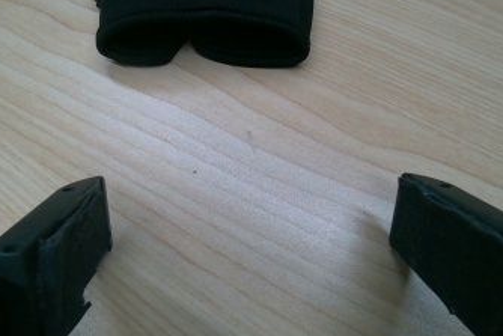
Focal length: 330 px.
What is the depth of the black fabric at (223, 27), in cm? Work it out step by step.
Physical span ≈ 8.2 cm
Edges: (100, 27), (310, 27)
Apparent span = 310 - 100 = 210 px
Depth = focal length * physical span / apparent span = 330 * 8.2 / 210 = 12.9 cm
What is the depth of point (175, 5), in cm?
11.7
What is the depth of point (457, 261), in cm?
6.7
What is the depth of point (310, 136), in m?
0.119
